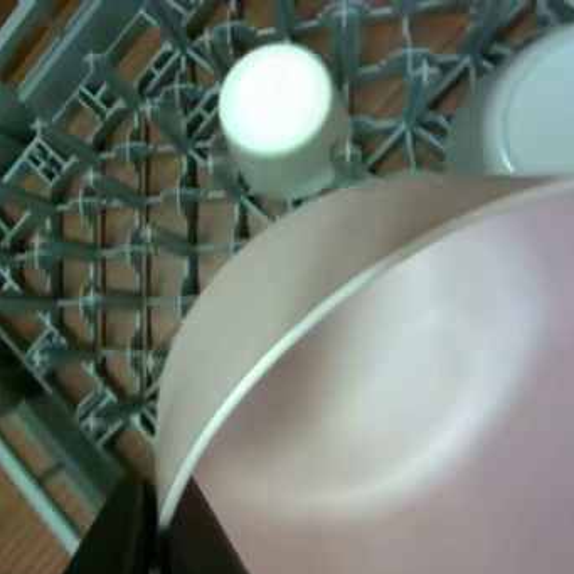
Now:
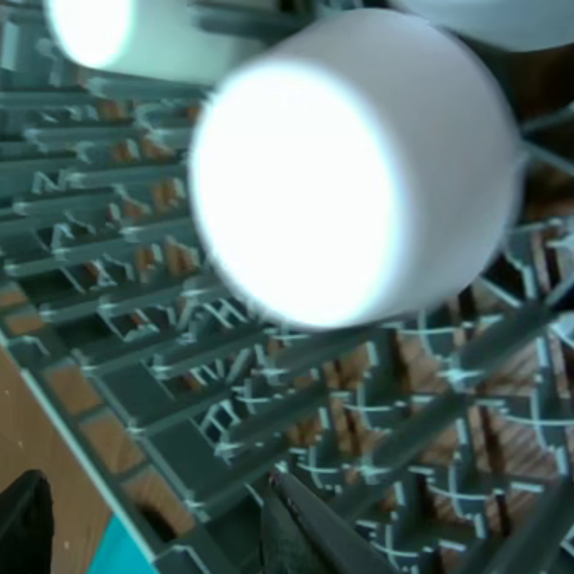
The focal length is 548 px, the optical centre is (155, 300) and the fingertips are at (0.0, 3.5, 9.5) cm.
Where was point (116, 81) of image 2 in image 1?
[218, 164]
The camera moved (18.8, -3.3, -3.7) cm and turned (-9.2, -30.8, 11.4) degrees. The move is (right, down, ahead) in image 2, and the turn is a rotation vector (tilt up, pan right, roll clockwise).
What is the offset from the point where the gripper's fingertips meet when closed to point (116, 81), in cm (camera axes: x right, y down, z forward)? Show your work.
In image 1: (218, 164)
Lens distortion: small
Without the rotation = (218, 164) rotated by (9.2, 30.8, -11.4) degrees = (536, -31)
Disparity in x = 536 - 116 = 420 px
Pixels from centre = 536 - 155 = 381 px
Depth = (focal length × move right - pixels from centre × move ahead) / disparity = (548 × 18.8 - 381 × (-3.7)) / 420 = (10302.4 - (-1409.7)) / 420 = 11712.1 / 420 = 27.9 cm
Right of the camera = (x - centre x) × depth / focal length = (116 - 155) × 27.9 / 548 = -2.0 cm
Down from the camera = (y - centre y) × depth / focal length = (81 - 300) × 27.9 / 548 = -11.1 cm
Offset = (right, down, depth) - fingertips = (-2.0, -11.1, 27.9) - (0.0, 3.5, 9.5) = (-2.0, -14.6, 18.4) cm
Would closing now pinch that exact spot? no
